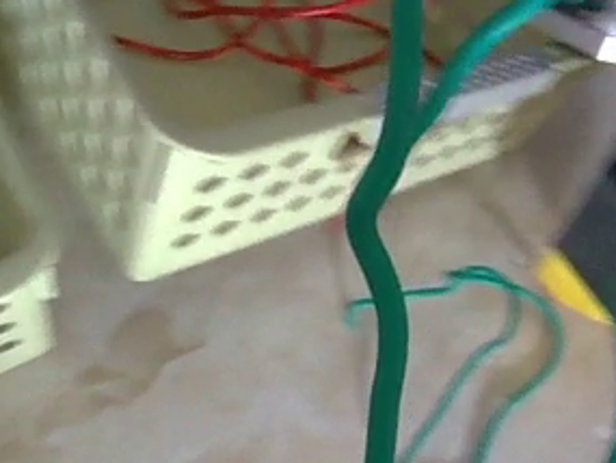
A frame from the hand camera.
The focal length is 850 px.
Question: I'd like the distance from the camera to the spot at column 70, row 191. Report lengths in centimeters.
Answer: 33.4

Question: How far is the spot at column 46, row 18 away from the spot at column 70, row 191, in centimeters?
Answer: 8.8

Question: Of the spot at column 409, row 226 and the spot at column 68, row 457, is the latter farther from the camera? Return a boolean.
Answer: false

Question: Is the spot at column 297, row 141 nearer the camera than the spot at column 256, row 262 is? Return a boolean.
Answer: true

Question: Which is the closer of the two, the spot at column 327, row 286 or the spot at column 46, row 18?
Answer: spot at column 46, row 18

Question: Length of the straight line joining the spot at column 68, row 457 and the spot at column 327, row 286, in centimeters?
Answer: 11.2

